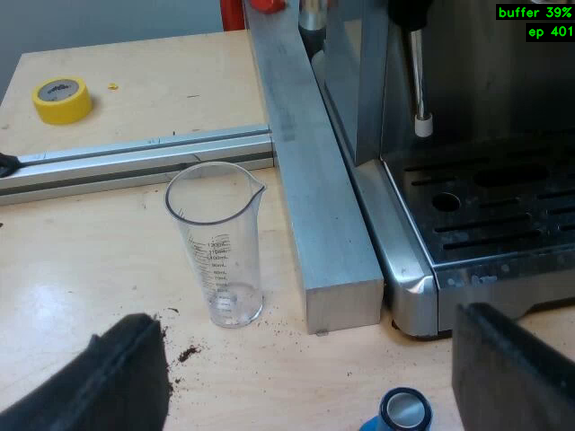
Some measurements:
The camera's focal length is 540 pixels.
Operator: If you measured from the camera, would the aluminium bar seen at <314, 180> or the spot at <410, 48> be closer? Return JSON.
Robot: {"answer": "spot at <410, 48>"}
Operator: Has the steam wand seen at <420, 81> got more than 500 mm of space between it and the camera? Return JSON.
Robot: {"answer": false}
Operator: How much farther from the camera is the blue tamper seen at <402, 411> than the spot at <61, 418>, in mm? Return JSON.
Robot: {"answer_mm": 232}
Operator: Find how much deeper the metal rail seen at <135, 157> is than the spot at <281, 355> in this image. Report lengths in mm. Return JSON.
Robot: {"answer_mm": 119}
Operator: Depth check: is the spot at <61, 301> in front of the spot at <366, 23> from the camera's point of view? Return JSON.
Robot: {"answer": false}
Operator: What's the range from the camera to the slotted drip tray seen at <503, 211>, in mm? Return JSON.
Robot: {"answer_mm": 376}
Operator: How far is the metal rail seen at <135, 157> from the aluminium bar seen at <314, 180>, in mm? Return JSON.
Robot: {"answer_mm": 176}
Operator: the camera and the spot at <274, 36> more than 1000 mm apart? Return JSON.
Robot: {"answer": false}
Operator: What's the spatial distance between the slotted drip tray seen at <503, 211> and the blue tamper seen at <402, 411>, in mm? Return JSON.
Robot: {"answer_mm": 156}
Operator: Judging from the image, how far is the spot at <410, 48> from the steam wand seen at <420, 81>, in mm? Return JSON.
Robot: {"answer_mm": 27}
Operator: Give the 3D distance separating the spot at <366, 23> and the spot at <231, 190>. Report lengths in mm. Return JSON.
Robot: {"answer_mm": 137}
